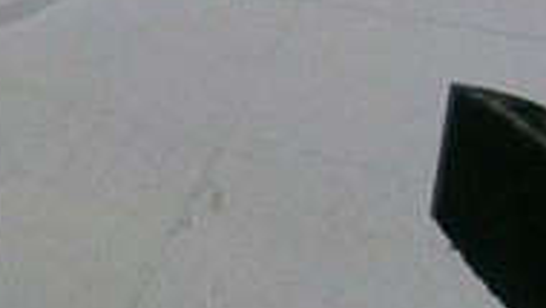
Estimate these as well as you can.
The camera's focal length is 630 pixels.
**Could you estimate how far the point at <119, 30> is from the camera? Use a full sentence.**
The point at <119, 30> lies at roughly 13.3 inches from the camera.

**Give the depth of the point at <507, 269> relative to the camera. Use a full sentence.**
In this image, the depth of the point at <507, 269> is roughly 3.8 inches.

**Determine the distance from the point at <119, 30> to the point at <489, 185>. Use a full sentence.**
The point at <489, 185> lies at a distance from the point at <119, 30> of about 10.9 inches.

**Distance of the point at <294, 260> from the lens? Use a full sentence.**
The point at <294, 260> lies at roughly 9.3 inches from the camera.

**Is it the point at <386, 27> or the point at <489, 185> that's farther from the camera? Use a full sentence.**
Seen from the camera, of the point at <386, 27> and the point at <489, 185> the further one is the point at <386, 27>.

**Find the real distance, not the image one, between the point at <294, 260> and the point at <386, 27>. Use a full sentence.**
The straight-line distance between the point at <294, 260> and the point at <386, 27> is 6.5 inches.

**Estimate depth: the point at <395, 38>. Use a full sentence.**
The depth of the point at <395, 38> is 13.5 inches.

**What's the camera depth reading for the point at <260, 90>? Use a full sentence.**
The depth of the point at <260, 90> is 12.0 inches.

